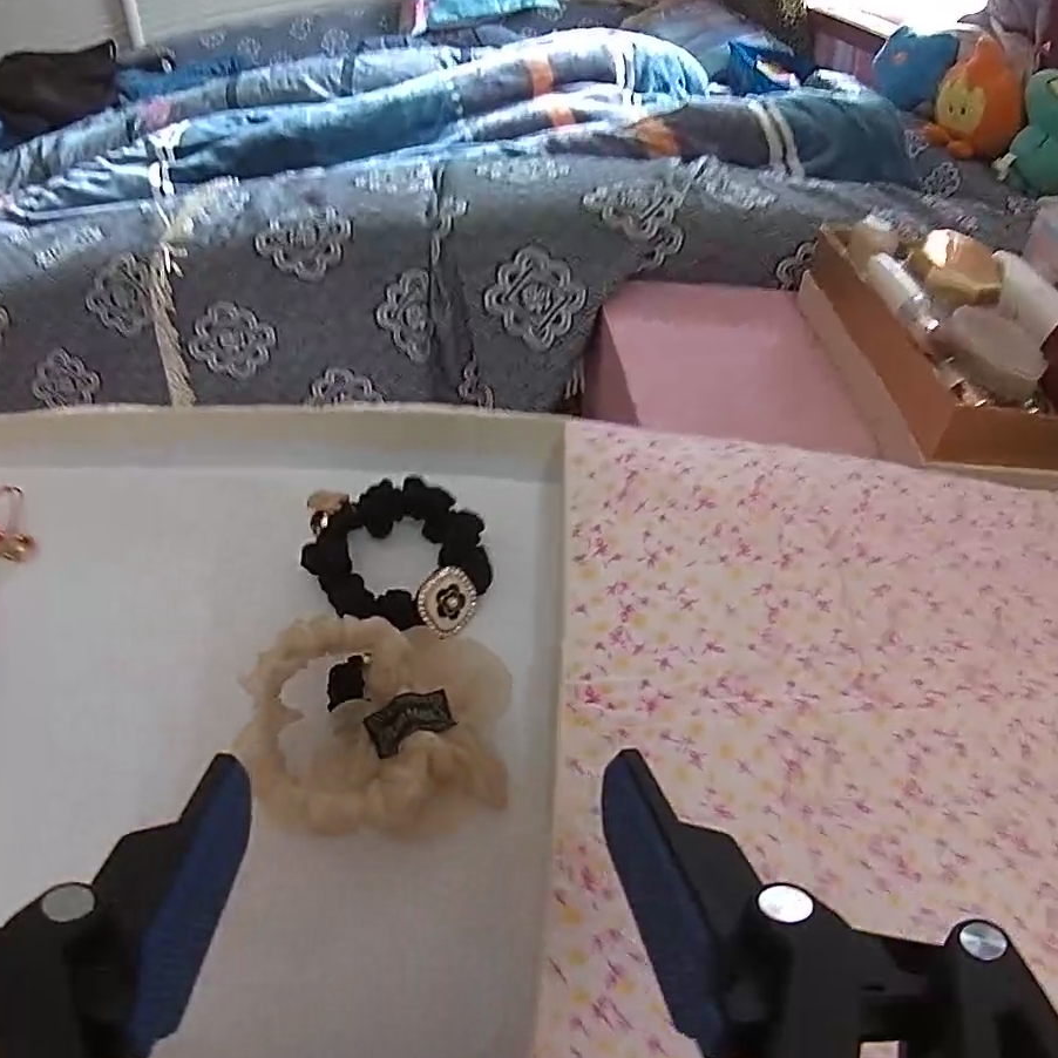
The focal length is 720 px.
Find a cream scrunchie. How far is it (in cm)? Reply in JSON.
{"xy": [351, 788], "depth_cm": 20.5}
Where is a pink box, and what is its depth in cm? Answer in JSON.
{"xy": [710, 360], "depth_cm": 48.5}
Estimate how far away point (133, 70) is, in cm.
166.1
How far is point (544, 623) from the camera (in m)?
0.250
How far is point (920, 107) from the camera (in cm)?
79.4
